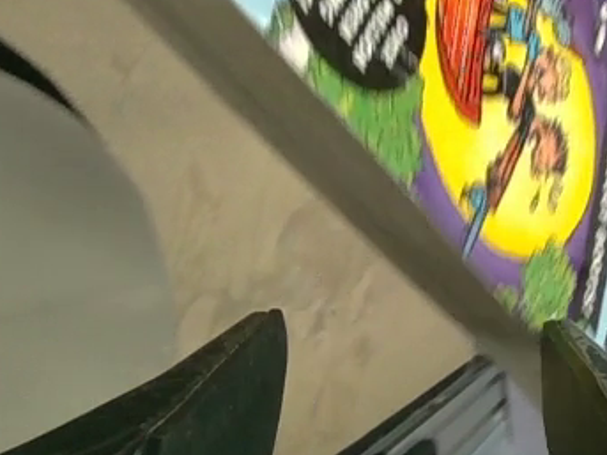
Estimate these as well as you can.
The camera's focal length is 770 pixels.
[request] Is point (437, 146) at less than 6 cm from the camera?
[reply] nope
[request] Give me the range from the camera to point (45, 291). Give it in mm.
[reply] 230 mm
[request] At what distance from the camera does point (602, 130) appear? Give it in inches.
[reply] 6.7 in
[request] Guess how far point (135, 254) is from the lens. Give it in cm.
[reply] 25.0 cm
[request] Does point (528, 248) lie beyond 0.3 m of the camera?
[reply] nope
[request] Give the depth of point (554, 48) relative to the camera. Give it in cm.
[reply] 15.5 cm
